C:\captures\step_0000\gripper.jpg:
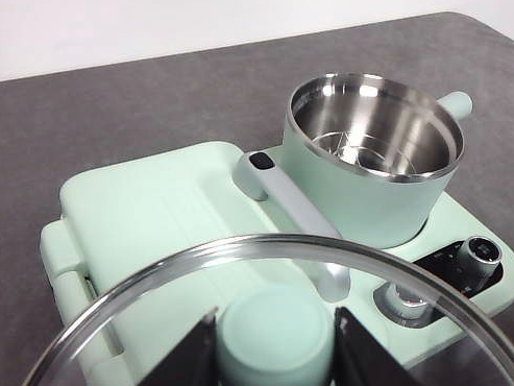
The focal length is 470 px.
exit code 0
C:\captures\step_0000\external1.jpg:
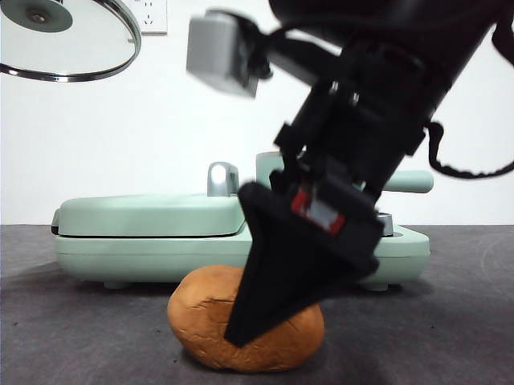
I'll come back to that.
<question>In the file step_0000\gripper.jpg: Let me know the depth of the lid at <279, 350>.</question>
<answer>106 mm</answer>
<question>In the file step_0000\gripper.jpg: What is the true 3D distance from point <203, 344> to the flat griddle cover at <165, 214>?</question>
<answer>286 mm</answer>
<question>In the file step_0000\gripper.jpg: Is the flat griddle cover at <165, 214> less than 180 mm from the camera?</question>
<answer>no</answer>
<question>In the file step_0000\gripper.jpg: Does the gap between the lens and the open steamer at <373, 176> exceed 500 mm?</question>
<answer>no</answer>
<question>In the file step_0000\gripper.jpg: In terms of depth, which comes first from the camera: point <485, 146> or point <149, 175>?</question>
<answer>point <149, 175></answer>
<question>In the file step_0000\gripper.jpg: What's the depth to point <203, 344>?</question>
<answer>101 mm</answer>
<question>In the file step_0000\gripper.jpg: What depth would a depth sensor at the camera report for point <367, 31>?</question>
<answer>891 mm</answer>
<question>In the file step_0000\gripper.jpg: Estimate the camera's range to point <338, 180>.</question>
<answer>376 mm</answer>
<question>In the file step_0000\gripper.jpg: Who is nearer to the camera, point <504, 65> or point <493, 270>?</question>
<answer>point <493, 270></answer>
